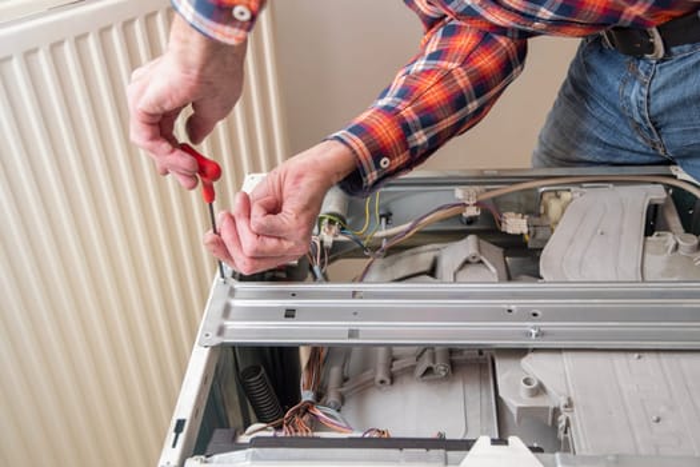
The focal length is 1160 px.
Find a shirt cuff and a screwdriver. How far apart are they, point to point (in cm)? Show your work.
Shirt cuff: at (374, 151), depth ≈ 133.2 cm
Screwdriver: at (207, 186), depth ≈ 128.5 cm
Gap in the image plane ≈ 19.0 cm
Depth gap = 133.2 - 128.5 = 4.7 cm
Straight-line distance = sqrt(gap in the image plane^2 + depth gap^2) = sqrt(19.0^2 + 4.7^2) = 19.6 cm
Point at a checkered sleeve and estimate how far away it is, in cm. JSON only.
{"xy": [430, 102], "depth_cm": 138.3}
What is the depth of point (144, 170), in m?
1.74
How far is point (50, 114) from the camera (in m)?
1.60
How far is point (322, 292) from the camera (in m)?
1.30
